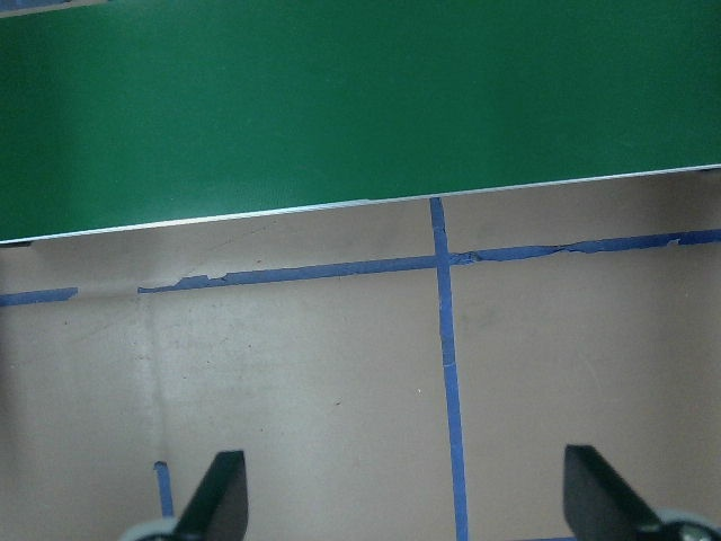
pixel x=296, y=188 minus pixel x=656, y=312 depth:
-6.3 cm
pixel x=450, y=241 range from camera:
41.0 cm
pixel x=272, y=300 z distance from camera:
42.1 cm
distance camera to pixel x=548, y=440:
42.1 cm
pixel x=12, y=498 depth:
44.6 cm
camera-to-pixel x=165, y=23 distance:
34.2 cm
